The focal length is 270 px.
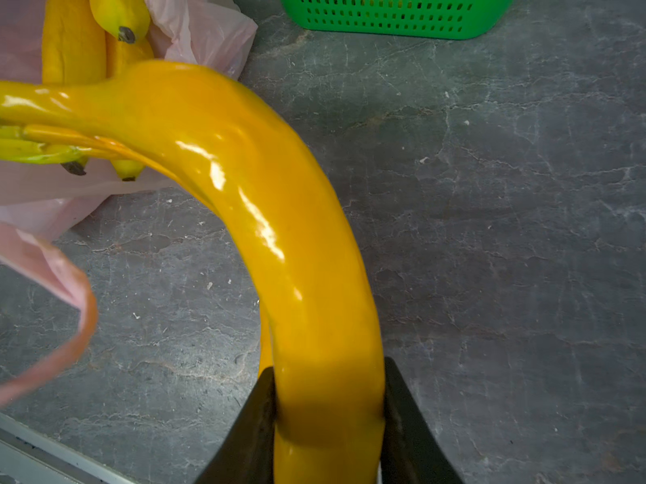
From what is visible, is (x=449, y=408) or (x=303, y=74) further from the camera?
(x=303, y=74)

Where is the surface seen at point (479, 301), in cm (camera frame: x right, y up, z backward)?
(12.2, -4.3, -21.3)

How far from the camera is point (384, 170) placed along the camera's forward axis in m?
0.237

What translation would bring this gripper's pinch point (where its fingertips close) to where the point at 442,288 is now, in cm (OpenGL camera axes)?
(9.5, 1.4, -12.2)

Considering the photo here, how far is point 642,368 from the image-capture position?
192 mm

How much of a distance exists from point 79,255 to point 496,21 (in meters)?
0.436

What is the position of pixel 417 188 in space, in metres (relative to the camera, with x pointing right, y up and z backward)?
(0.081, 0.043, -0.231)

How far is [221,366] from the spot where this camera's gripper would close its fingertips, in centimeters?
17.2

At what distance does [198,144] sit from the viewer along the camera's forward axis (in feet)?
0.236

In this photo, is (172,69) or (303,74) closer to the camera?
(172,69)

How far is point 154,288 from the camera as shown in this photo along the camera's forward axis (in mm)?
254

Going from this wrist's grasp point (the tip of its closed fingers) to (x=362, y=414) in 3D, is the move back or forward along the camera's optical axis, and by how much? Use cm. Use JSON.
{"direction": "back", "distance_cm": 2.0}

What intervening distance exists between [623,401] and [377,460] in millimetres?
228

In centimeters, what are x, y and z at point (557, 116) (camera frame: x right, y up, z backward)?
(19.6, 9.8, -22.3)

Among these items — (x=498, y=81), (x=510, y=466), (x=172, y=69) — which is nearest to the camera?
(x=172, y=69)

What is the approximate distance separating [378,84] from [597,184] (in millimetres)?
193

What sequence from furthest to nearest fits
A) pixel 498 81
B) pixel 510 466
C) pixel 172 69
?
pixel 498 81 > pixel 510 466 > pixel 172 69

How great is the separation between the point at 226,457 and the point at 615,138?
322 millimetres

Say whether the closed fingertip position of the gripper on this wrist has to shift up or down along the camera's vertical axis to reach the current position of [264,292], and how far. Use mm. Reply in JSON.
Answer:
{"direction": "up", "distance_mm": 35}

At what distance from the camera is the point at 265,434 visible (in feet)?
0.244

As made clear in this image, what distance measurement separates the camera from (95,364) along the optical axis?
9.97 inches

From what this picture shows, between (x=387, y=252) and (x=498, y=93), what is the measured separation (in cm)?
16.2

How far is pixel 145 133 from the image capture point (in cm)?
7.6

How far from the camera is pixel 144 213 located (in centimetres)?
26.7

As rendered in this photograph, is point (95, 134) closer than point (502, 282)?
Yes

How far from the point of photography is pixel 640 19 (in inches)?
8.82

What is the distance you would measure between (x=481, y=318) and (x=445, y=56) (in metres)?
0.217
